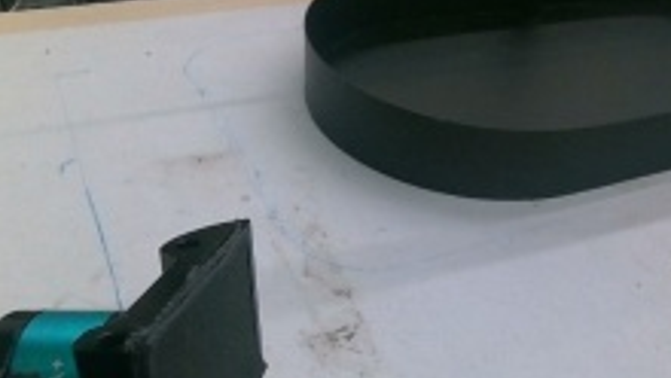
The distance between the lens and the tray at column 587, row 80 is 31.7 centimetres.
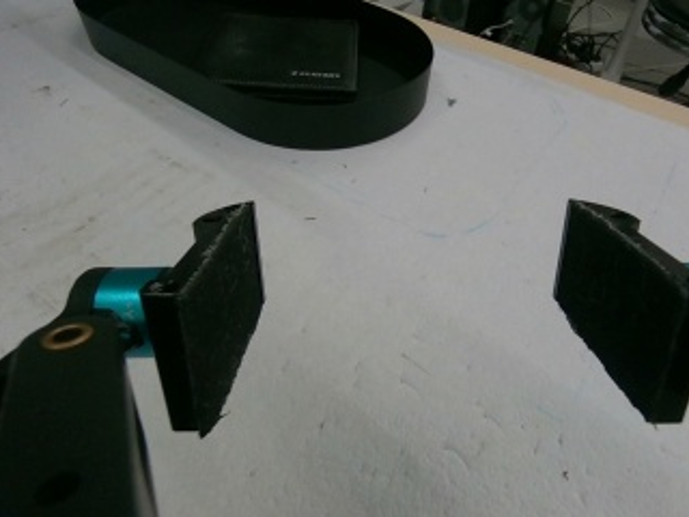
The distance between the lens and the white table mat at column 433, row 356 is 18.8 centimetres.
